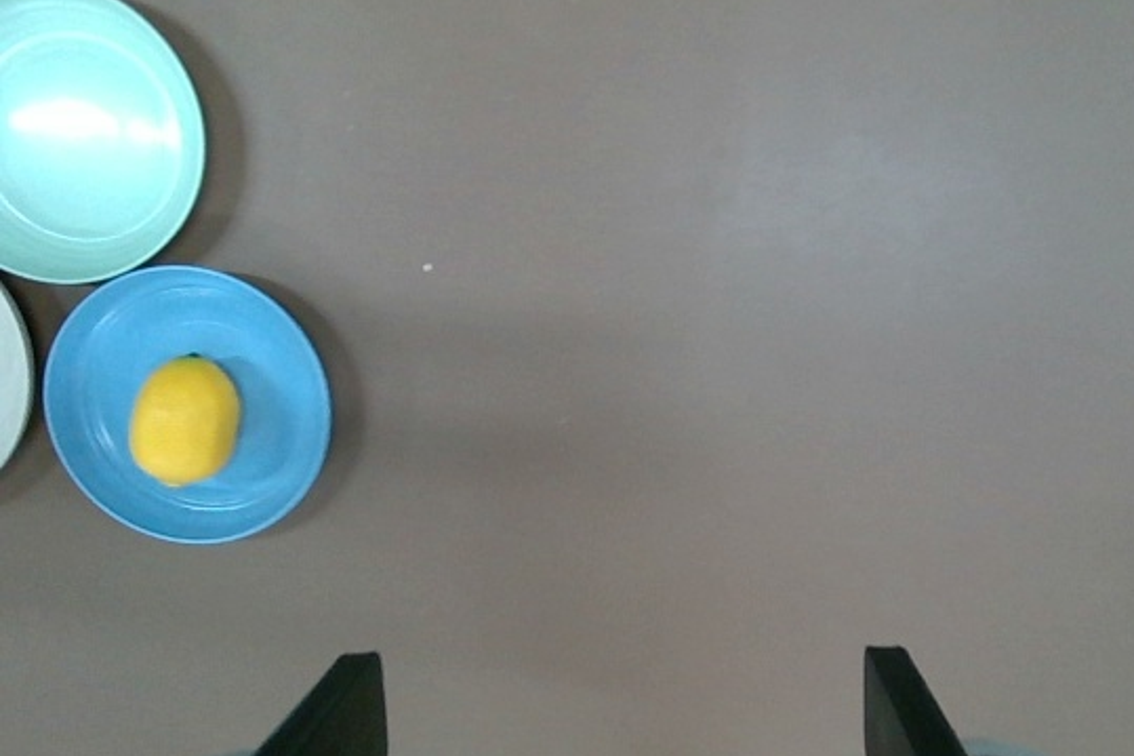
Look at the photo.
Is this statement false or true: the lemon is smaller than the blue plate seen at (152, 316) in real life? Answer: True.
If you could just squeeze the lemon through an opening, would the blue plate seen at (152, 316) make it through that same opening? Answer: No.
